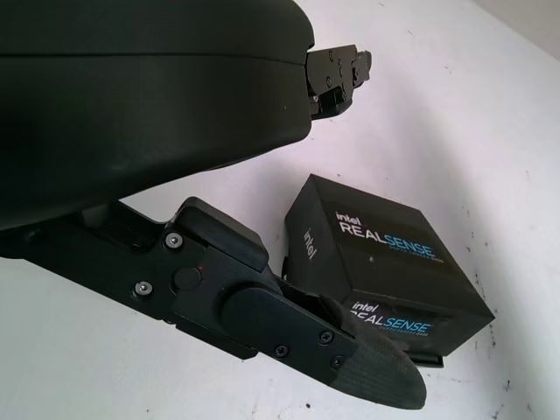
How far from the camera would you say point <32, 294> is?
~16.2 centimetres
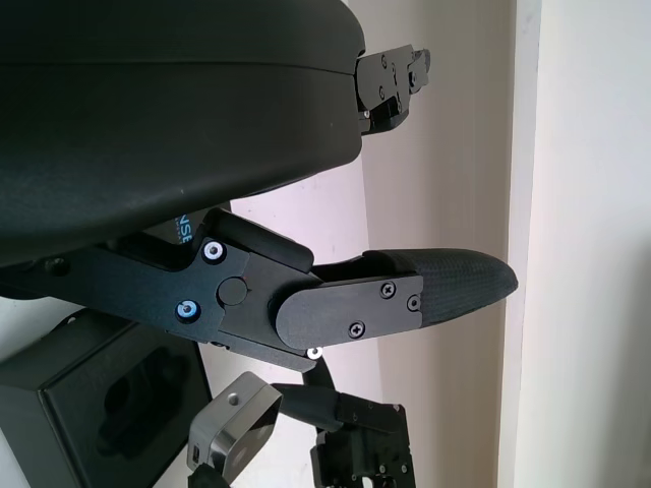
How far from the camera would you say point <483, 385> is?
~55.1 centimetres
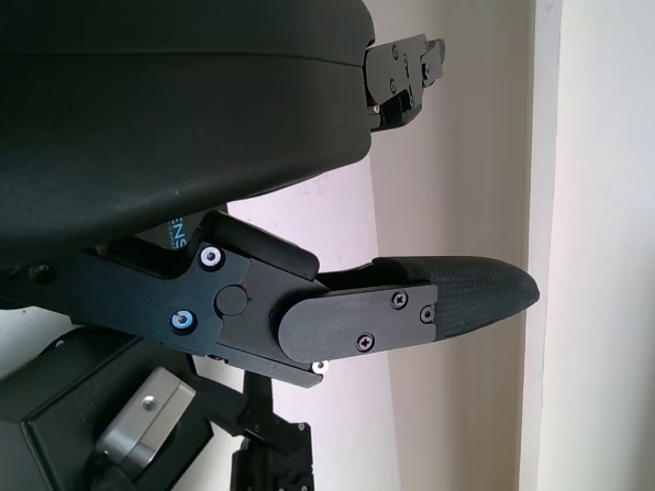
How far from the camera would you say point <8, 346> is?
~17.2 centimetres
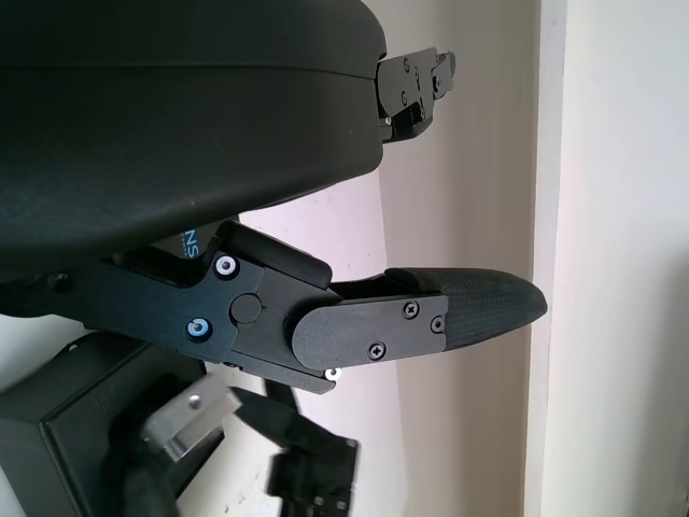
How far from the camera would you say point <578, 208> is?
~46.6 centimetres
